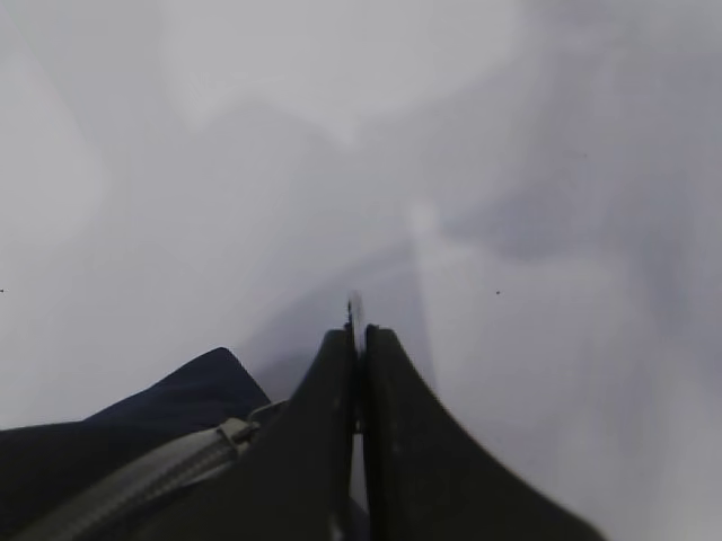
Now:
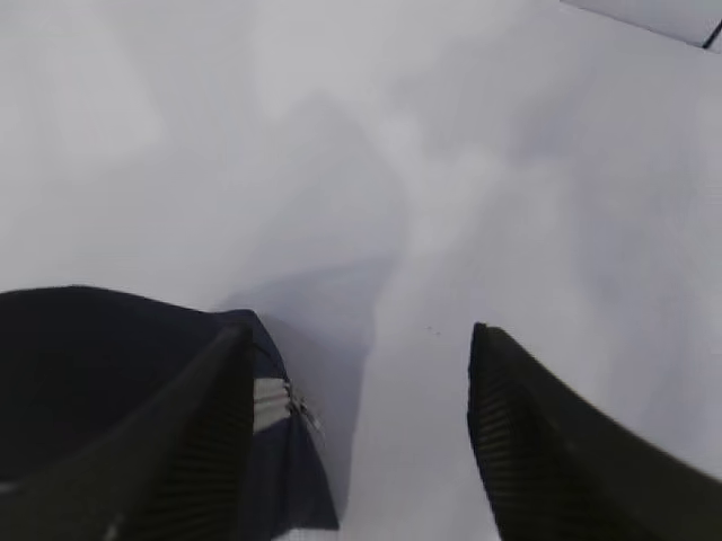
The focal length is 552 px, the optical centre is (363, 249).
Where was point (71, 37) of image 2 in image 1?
[17, 110]
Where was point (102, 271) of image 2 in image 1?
[87, 340]
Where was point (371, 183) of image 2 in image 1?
[356, 136]
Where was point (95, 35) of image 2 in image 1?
[39, 98]
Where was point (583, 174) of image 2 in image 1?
[621, 20]
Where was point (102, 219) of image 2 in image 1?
[76, 283]
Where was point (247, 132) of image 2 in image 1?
[206, 134]
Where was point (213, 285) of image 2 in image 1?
[207, 317]
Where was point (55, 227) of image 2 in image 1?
[32, 307]
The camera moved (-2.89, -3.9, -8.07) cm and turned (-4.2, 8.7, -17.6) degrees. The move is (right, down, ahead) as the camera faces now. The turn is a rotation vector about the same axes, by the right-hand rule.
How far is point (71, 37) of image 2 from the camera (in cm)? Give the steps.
In image 1: (17, 110)
Lens distortion: small
Corrected for the turn = (17, 110) rotated by (4.2, -8.7, 17.6) degrees = (-48, -79)
Disparity in x = -48 - 71 = -119 px
Pixels from centre = -48 - 363 = -411 px
Depth = (focal length · move right - pixels from centre · move ahead) / disparity = (552 · (-2.89) - (-411) · (-8.07)) / (-119) = (-1595.28 - 3316.77) / (-119) = -4912.05 / (-119) = 41.3 cm
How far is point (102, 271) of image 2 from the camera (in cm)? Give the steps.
In image 1: (87, 340)
Lens distortion: small
Corrected for the turn = (87, 340) rotated by (4.2, -8.7, 17.6) degrees = (-35, 197)
Disparity in x = -35 - 102 = -137 px
Pixels from centre = -35 - 363 = -398 px
Depth = (focal length · move right - pixels from centre · move ahead) / disparity = (552 · (-2.89) - (-398) · (-8.07)) / (-137) = (-1595.28 - 3211.86) / (-137) = -4807.14 / (-137) = 35.1 cm
